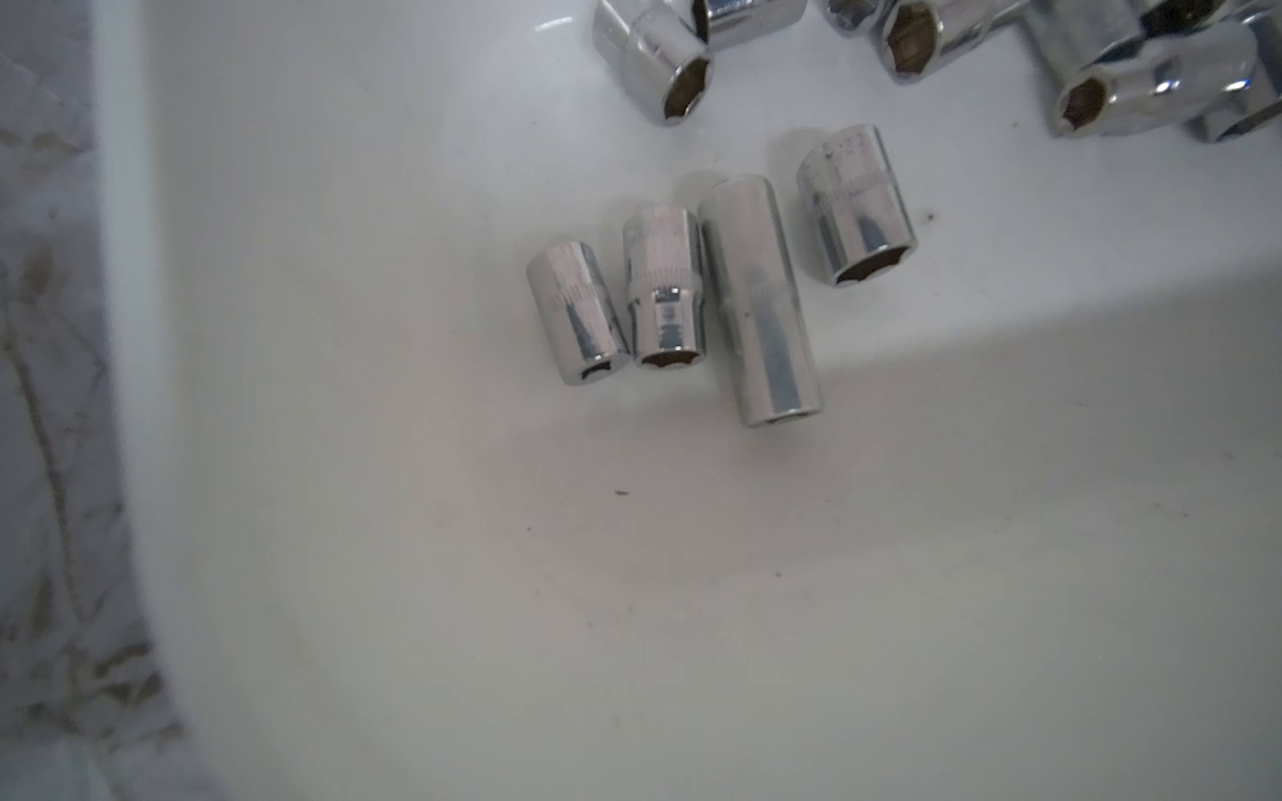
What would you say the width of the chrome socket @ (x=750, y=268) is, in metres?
0.016 metres
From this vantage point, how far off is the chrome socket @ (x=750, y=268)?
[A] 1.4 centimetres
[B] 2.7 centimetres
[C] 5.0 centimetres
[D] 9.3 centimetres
D
